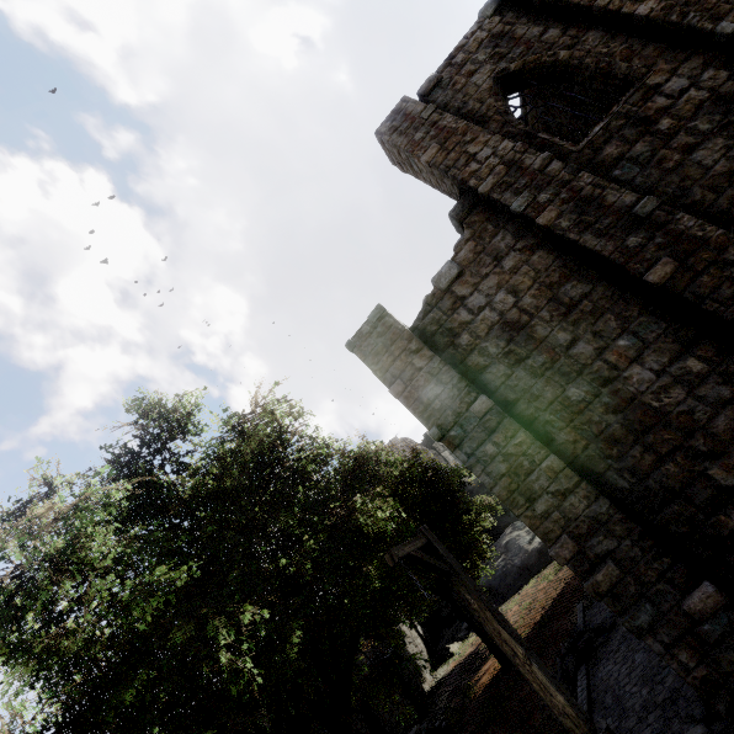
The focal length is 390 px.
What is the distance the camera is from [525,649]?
241 inches

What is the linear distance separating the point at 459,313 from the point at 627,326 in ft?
10.5

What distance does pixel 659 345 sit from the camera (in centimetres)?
703

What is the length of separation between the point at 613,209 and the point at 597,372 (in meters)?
3.15

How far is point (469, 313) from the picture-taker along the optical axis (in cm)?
878

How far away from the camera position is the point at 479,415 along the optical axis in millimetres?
7845

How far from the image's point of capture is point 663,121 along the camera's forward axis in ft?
25.9

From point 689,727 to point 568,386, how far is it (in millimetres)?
5781

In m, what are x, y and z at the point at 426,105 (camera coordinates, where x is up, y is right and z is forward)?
(6.93, 1.62, 10.47)

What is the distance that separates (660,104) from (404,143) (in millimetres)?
5573

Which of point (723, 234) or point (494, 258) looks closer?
point (723, 234)

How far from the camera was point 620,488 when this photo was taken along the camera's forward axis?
683 cm

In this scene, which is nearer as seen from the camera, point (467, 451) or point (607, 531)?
point (607, 531)

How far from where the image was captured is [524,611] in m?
23.0

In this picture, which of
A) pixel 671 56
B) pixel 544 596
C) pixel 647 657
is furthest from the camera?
pixel 544 596

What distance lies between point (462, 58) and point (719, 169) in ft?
23.1

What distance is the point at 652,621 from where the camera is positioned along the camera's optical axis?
19.8 ft

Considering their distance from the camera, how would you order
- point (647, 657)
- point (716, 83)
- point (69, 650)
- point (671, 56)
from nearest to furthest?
1. point (69, 650)
2. point (716, 83)
3. point (671, 56)
4. point (647, 657)

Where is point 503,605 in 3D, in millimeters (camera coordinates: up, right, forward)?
(-17498, 10088, 28827)

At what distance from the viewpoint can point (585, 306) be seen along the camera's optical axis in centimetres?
773

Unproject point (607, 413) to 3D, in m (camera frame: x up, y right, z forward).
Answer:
(-0.84, 4.41, 7.17)

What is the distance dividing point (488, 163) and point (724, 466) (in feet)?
24.6

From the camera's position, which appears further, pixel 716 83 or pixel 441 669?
pixel 441 669
